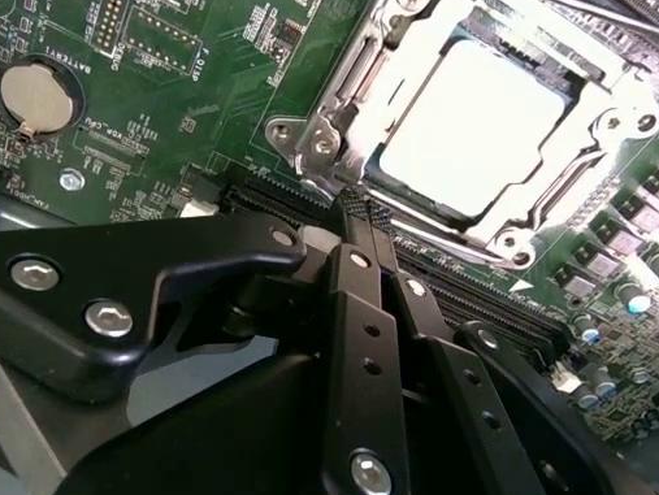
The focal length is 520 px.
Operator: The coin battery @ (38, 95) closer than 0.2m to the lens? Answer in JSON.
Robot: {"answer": true}
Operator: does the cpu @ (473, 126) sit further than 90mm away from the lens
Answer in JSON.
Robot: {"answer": true}
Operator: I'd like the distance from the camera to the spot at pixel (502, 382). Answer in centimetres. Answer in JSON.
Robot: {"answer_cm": 10.6}
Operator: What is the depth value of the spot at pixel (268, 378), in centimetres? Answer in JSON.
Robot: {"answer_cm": 8.0}
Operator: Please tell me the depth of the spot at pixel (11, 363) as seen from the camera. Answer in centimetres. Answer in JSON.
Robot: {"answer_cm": 6.8}
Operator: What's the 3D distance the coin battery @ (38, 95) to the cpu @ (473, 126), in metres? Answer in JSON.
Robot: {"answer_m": 0.123}
